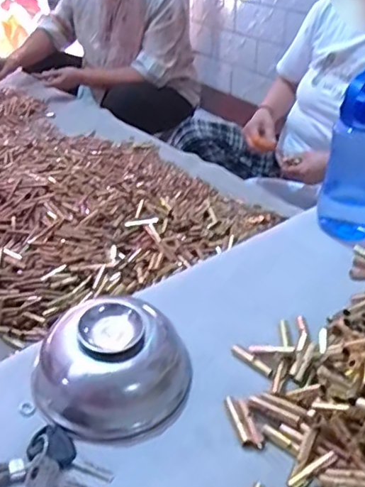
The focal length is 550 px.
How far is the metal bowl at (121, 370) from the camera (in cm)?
50.1
